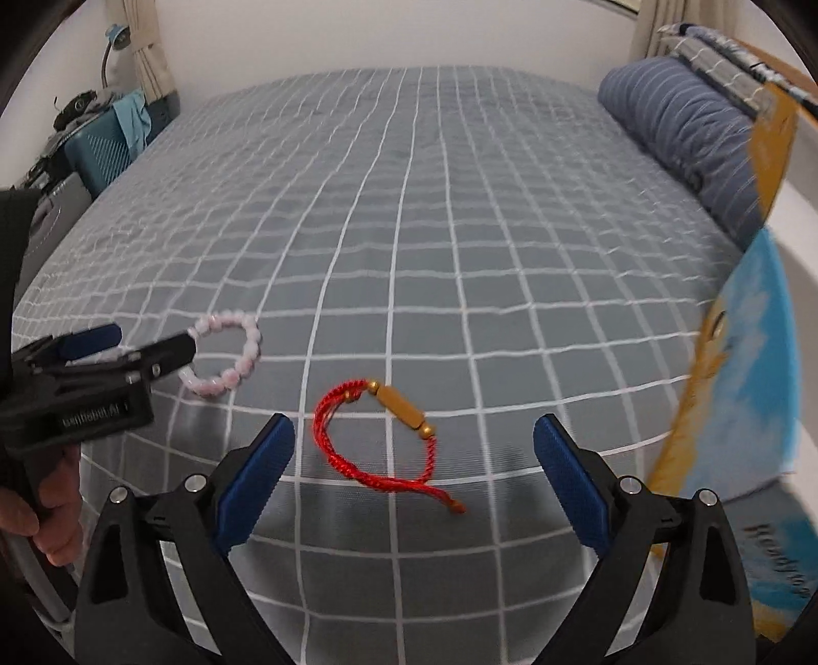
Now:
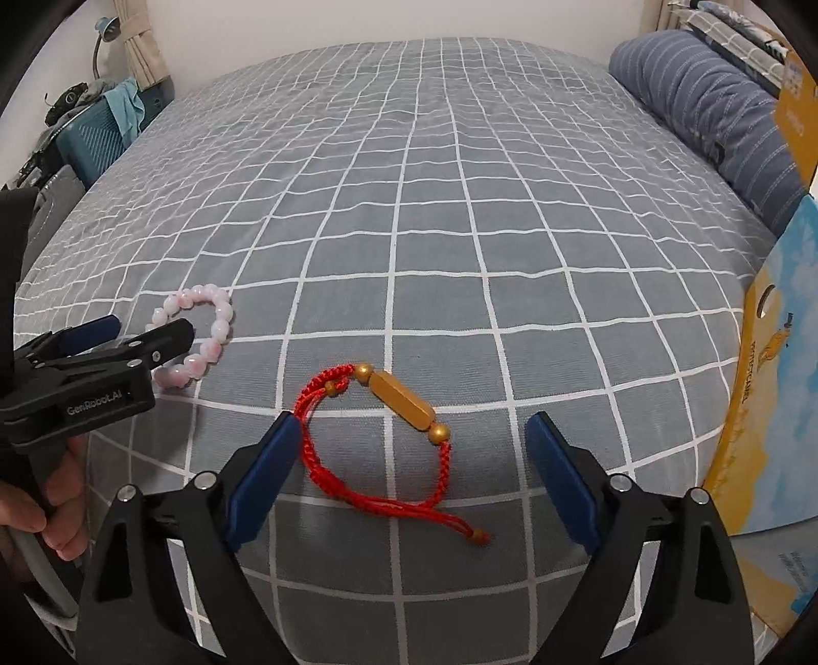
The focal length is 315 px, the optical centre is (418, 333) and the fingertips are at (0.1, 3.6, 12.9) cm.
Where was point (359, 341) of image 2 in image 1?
[366, 362]
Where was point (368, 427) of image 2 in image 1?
[374, 426]
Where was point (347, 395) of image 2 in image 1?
[359, 402]
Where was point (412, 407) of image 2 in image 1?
[408, 411]
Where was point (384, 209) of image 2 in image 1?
[384, 249]
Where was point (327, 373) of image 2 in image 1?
[344, 385]
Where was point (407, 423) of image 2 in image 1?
[403, 423]
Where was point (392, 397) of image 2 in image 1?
[394, 403]
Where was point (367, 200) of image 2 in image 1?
[370, 240]
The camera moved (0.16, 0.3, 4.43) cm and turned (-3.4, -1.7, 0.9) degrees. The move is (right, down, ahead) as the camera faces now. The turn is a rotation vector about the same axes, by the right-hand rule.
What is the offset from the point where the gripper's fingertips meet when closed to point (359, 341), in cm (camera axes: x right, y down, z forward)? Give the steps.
In image 1: (366, 362)
Lens distortion: small
With the camera's turn undone = (366, 362) rotated by (3.4, 1.7, -0.9) degrees = (376, 344)
Parallax in x = 376 − 359 = 17 px
Pixels from centre = 376 − 418 = -42 px
Depth = (focal length × move right − pixels from centre × move ahead) ÷ parallax = (315 × 0.16 − (-42) × 4.43) ÷ 17 = (50.4 − (-186.06)) ÷ 17 = 236.46 ÷ 17 = 13.9 cm
Right of the camera = (x − centre x) × depth ÷ focal length = (359 − 418) × 13.9 ÷ 315 = -2.6 cm
Down from the camera = (y − centre y) × depth ÷ focal length = (341 − 333) × 13.9 ÷ 315 = 0.4 cm
From the fingertips = (right, down, depth) − fingertips = (-2.6, 0.4, 13.9) − (0.1, 3.6, 12.9) = (-2.7, -3.2, 1.0) cm
Would closing now pinch that exact spot? no
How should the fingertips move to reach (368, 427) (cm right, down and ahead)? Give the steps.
In image 1: (374, 426)
Lens distortion: small
With the camera's turn undone = (374, 426) rotated by (3.4, 1.7, -0.9) degrees = (385, 406)
Parallax in y = 406 − 427 = -21 px
Pixels from centre = 406 − 333 = 73 px
Depth = (focal length × move down − pixels from centre × move ahead) ÷ parallax = (315 × 0.3 − 73 × 4.43) ÷ (-21) = (94.5 − 323.39) ÷ (-21) = -228.89 ÷ (-21) = 10.9 cm
Right of the camera ≈ -1.8 cm
Down from the camera ≈ 3.4 cm
From the fingertips = (right, down, depth) − fingertips = (-1.8, 3.4, 10.9) − (0.1, 3.6, 12.9) = (-1.9, -0.2, -2.0) cm
Would closing now pinch that exact spot? yes
